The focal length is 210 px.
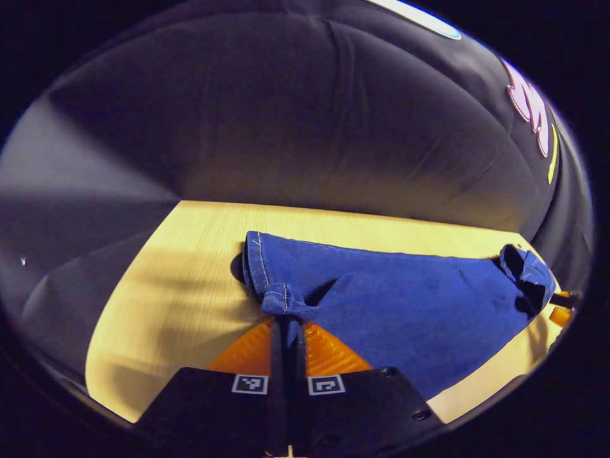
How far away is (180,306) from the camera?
15.1 centimetres

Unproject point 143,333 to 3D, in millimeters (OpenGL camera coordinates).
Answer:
(-142, -107, -115)

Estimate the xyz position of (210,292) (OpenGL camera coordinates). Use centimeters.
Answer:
(-9.1, -7.0, -17.2)

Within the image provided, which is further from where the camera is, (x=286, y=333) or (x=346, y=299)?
(x=346, y=299)

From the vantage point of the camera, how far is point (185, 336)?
0.423 ft

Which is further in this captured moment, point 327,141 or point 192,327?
point 327,141

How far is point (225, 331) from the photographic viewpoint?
0.144 meters

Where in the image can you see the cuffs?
[279, 299]

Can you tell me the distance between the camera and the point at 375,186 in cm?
29.1

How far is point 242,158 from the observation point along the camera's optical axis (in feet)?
0.749

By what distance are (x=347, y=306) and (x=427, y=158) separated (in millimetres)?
248

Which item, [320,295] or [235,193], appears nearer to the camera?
[320,295]

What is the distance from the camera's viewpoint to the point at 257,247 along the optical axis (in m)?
0.198

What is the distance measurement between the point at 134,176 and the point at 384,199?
15.39 inches

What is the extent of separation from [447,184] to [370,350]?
0.317m

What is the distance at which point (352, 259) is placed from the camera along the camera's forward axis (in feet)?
0.728

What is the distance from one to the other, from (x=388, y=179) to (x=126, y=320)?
381mm

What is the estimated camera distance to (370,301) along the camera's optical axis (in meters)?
0.182
